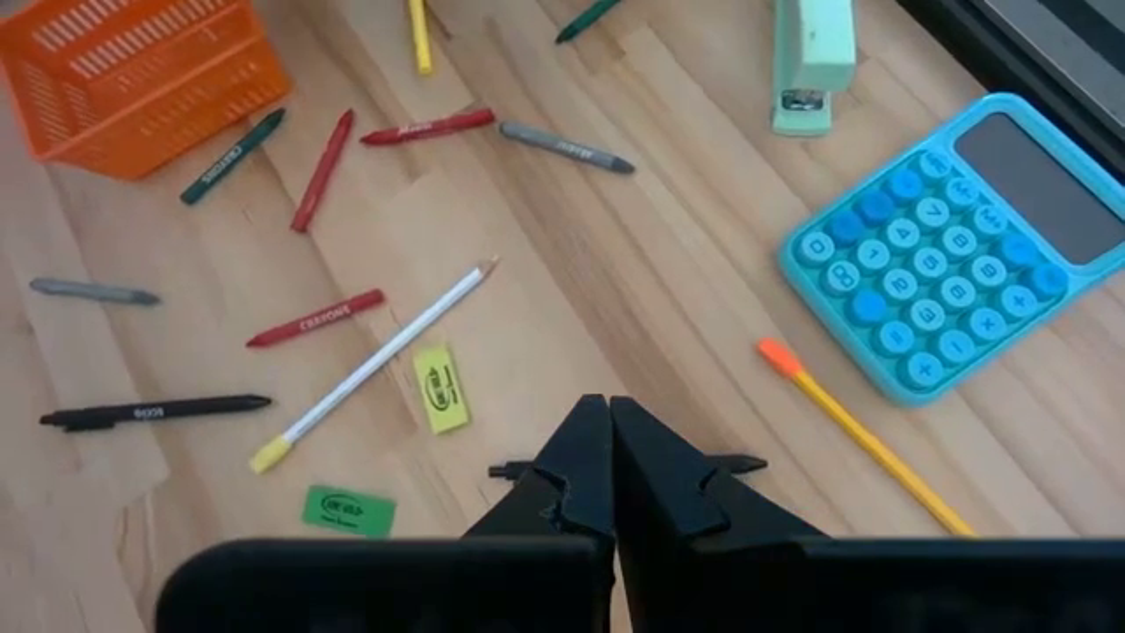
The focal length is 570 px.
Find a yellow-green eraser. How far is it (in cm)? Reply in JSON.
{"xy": [443, 398], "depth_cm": 31.9}
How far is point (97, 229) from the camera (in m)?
0.376
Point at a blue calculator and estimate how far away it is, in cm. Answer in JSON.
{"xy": [974, 236], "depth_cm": 28.7}
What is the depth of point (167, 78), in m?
0.396
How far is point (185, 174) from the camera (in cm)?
37.8
